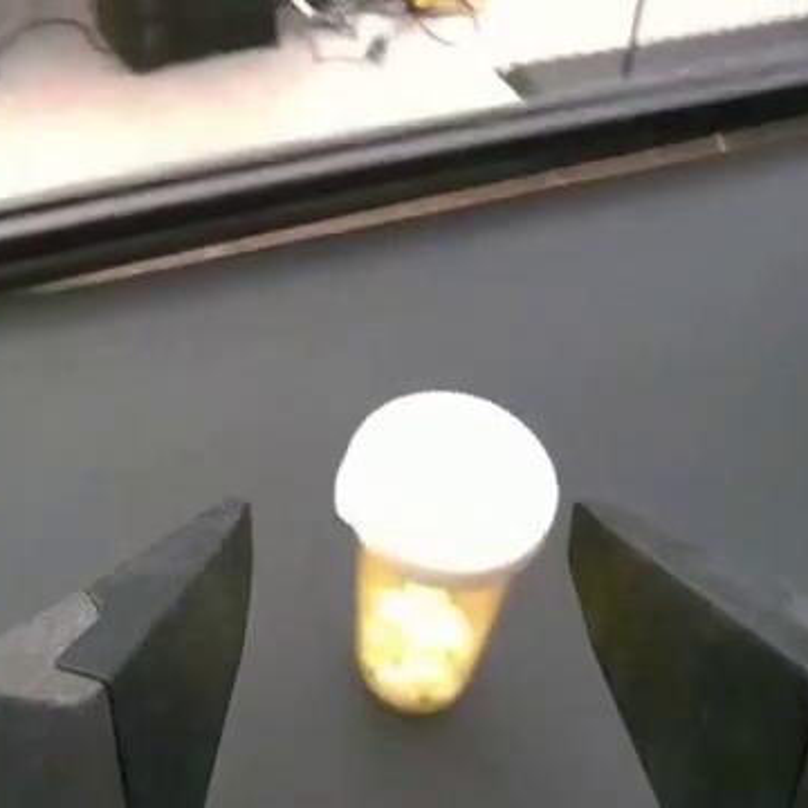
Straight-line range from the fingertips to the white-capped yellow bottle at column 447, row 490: 1.0 cm.
